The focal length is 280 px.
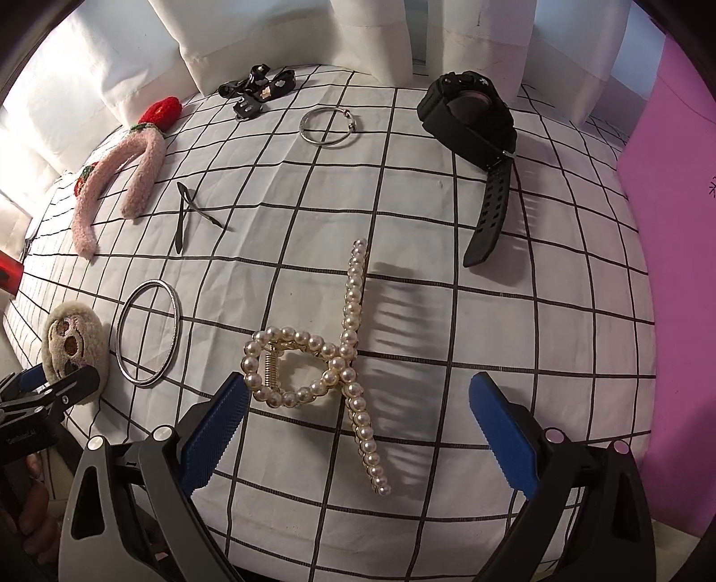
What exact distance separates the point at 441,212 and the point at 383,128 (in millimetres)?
88

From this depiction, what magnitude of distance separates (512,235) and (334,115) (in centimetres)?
16.4

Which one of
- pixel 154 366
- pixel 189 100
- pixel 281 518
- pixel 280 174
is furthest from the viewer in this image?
pixel 189 100

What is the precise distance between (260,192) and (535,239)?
6.99 inches

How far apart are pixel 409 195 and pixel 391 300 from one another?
0.219ft

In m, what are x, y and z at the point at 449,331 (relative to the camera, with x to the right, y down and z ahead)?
(0.044, 0.013, 0.130)

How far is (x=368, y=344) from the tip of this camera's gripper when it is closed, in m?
0.018

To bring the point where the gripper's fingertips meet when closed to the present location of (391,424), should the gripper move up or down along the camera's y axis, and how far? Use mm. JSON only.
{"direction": "down", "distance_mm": 19}

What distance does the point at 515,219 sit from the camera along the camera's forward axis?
0.478 ft

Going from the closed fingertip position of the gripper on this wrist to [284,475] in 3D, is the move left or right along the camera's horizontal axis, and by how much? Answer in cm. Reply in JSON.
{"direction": "left", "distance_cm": 3.8}

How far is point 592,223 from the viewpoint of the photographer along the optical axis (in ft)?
0.462

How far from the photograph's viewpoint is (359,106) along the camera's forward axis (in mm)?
189

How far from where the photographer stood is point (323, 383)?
115mm

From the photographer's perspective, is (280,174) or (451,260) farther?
(280,174)

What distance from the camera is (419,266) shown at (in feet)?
0.464

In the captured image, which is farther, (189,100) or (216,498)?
(189,100)

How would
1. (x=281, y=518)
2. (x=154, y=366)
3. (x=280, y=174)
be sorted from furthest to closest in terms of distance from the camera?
(x=280, y=174)
(x=154, y=366)
(x=281, y=518)

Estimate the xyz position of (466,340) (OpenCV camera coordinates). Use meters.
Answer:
(0.052, 0.018, 0.128)

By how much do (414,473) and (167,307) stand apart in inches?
6.80

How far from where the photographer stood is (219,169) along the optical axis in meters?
0.180

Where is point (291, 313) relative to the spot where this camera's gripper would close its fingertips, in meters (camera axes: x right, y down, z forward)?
(-0.036, -0.032, 0.010)

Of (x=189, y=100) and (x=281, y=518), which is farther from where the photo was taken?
(x=189, y=100)

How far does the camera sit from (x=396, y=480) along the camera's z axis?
0.362ft

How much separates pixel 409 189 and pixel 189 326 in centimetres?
15.6

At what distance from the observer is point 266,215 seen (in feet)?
0.522

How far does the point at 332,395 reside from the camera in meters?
0.125

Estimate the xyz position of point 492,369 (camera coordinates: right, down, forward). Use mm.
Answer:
(65, 32, 122)
